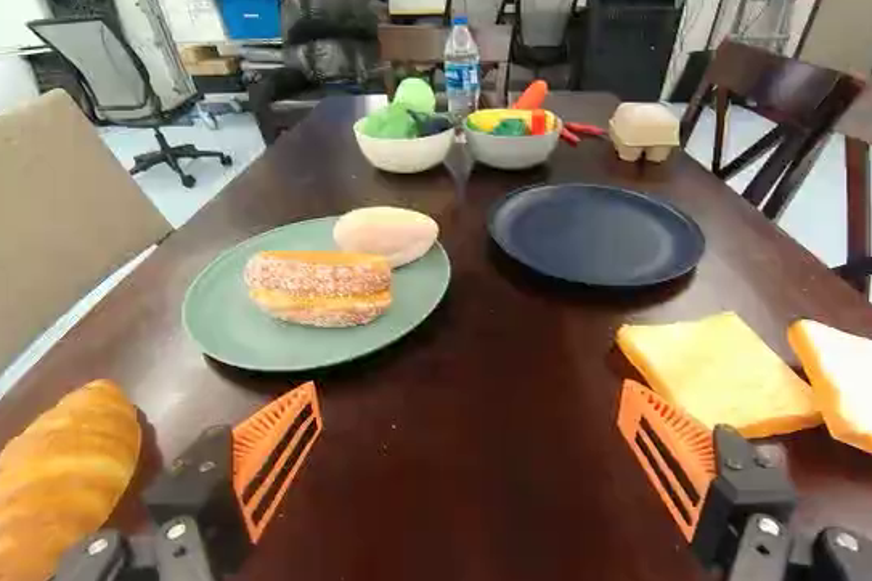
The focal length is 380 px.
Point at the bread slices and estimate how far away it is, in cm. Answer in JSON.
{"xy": [720, 374], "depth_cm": 28.5}
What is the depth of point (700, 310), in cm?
37.3
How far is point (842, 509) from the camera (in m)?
0.227
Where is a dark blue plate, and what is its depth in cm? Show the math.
Location: (598, 235)
Edge pixels: (492, 215), (701, 257)
Apparent size = √((701 - 492)² + (257 - 215)²) = 213 px
Real size ≈ 24.6 cm
Distance = focal length · real size / apparent size = 380 · 24.6 / 213 = 43.9 cm
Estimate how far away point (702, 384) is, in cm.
27.9
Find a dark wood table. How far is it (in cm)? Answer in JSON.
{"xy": [471, 560], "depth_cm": 21.1}
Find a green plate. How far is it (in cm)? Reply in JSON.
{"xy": [232, 337], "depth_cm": 33.7}
